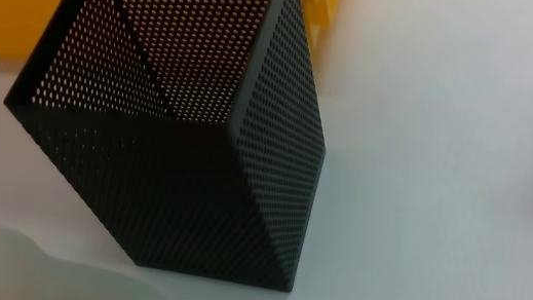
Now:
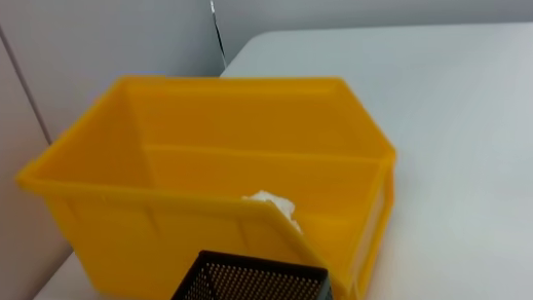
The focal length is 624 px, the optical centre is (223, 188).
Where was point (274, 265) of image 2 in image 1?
out of view
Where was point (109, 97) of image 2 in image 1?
out of view
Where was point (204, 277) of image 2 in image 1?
out of view
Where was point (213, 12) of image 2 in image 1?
out of view
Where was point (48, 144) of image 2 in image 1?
out of view
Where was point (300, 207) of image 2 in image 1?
out of view
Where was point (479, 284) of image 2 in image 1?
out of view
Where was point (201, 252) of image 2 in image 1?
out of view
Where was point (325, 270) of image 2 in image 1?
out of view
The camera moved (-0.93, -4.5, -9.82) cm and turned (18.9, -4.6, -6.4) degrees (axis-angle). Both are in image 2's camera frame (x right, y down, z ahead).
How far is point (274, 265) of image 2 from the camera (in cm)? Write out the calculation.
In image 1: out of view, so can't triangulate
Depth: about 31.4 cm
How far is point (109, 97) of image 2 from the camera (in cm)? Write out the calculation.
In image 1: out of view, so can't triangulate
Depth: about 48.5 cm
